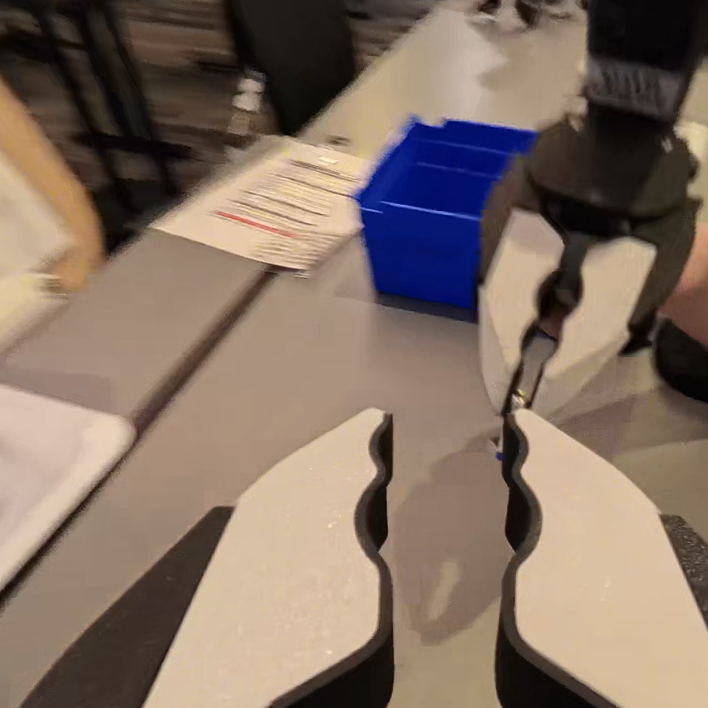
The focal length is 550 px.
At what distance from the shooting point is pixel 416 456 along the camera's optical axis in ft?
1.397

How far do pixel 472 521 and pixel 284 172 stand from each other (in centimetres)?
58.8

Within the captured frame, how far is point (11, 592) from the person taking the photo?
37.3 centimetres

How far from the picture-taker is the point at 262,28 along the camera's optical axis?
1210 mm

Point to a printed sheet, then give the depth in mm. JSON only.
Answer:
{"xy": [280, 206], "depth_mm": 743}

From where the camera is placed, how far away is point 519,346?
0.221m

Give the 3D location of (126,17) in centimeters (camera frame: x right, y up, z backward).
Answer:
(-136.3, 208.4, -435.4)

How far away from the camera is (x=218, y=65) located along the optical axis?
3.536 m

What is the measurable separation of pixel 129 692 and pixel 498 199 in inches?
9.48

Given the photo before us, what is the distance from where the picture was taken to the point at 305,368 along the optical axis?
0.514 m

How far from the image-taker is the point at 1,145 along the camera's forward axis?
0.387 metres

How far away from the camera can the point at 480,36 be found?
1.413 metres

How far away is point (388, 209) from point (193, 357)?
0.721ft

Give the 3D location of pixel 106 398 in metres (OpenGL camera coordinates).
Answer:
(-0.197, -0.045, -0.505)

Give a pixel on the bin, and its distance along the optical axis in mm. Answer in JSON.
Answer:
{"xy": [429, 227], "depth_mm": 516}
